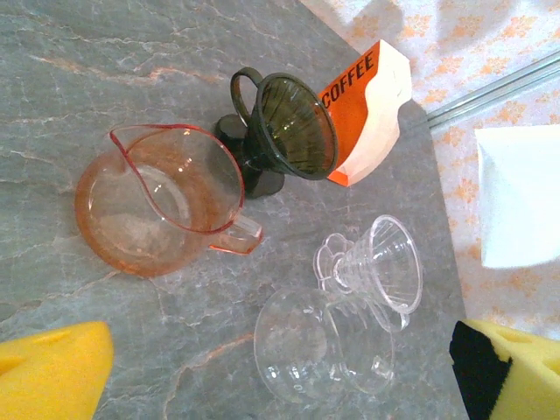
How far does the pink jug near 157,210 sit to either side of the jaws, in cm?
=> left by 7.1 centimetres
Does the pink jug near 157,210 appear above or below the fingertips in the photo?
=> above
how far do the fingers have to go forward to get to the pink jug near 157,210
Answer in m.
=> 0.108 metres
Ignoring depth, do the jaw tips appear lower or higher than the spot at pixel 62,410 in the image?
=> higher
